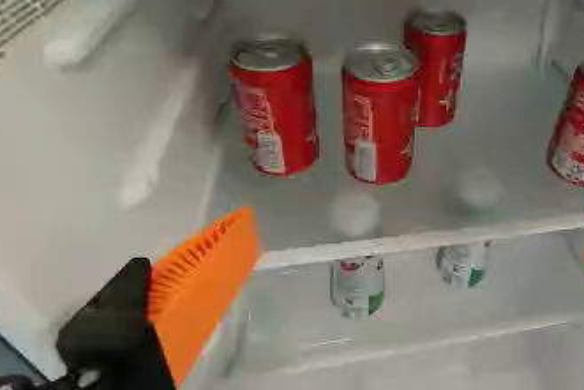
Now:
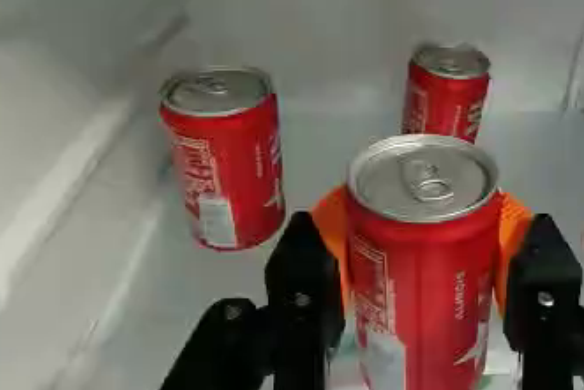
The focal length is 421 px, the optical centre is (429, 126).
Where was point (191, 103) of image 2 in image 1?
[251, 62]
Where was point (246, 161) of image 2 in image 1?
[291, 105]
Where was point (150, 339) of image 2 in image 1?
hidden
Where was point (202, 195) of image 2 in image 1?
[260, 130]
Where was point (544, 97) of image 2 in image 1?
[520, 54]
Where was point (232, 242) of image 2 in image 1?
[281, 169]
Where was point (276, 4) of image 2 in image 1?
out of view
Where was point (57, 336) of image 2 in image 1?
[175, 219]
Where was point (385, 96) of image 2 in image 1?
hidden
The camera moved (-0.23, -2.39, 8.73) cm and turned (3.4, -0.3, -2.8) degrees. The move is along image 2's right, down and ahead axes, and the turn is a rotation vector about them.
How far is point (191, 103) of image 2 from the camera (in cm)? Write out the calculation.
Match in image 1: (251, 62)
Lens distortion: small
Corrected for the turn = (251, 62) rotated by (-3.4, 0.3, 2.8) degrees = (258, 79)
Disparity in x = 258 - 191 = 67 px
Pixels from centre = 258 - 429 = -171 px
Depth = (focal length · move right - pixels from centre · move ahead) / disparity = (421 · (-0.23) - (-171) · 8.73) / 67 = (-96.83 - (-1492.83)) / 67 = 1396 / 67 = 20.8 cm
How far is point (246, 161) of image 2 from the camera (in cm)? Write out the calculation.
Match in image 1: (291, 105)
Lens distortion: small
Corrected for the turn = (291, 105) rotated by (-3.4, 0.3, 2.8) degrees = (294, 123)
Disparity in x = 294 - 246 = 48 px
Pixels from centre = 294 - 429 = -135 px
Depth = (focal length · move right - pixels from centre · move ahead) / disparity = (421 · (-0.23) - (-135) · 8.73) / 48 = (-96.83 - (-1178.55)) / 48 = 1081.72 / 48 = 22.5 cm
